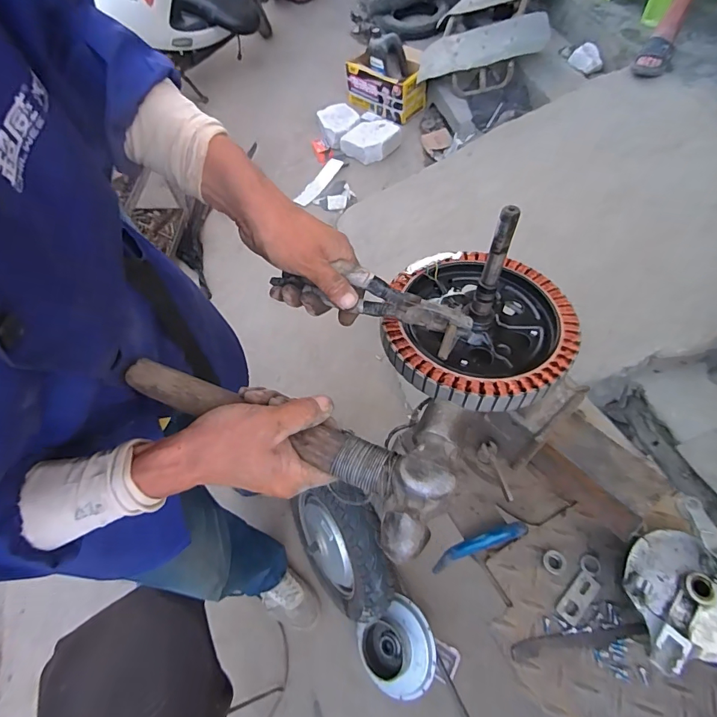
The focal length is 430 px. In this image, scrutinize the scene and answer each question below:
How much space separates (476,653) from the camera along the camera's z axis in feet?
3.724

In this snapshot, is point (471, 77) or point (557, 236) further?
point (471, 77)

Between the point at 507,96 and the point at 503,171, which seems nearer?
the point at 503,171

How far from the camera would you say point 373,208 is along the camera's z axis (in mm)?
2094

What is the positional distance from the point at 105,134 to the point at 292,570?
1214 mm

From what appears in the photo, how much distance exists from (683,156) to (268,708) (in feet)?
7.122

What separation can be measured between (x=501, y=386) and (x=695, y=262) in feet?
4.458

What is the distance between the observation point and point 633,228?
1.482 meters

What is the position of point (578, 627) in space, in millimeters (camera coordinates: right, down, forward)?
(253, 310, 493)

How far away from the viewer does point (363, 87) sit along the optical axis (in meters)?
2.480

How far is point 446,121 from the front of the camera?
234.0 cm

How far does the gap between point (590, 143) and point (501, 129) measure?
0.399m

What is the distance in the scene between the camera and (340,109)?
2433mm

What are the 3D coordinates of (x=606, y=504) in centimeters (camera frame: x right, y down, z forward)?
(27.2, 16.0, 46.8)

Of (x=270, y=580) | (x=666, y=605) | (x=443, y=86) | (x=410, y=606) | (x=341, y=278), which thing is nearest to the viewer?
(x=341, y=278)

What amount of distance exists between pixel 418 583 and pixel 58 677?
86.8 cm

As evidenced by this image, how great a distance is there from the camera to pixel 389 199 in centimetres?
205.8

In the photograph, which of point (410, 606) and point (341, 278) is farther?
point (410, 606)

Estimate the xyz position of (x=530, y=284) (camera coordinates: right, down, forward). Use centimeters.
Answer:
(19.6, -8.4, 48.5)

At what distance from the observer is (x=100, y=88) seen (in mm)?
341

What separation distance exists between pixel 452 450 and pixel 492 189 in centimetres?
173.2

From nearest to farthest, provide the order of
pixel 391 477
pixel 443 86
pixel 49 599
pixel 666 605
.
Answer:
pixel 391 477
pixel 666 605
pixel 49 599
pixel 443 86

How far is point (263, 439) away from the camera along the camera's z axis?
1.061 feet
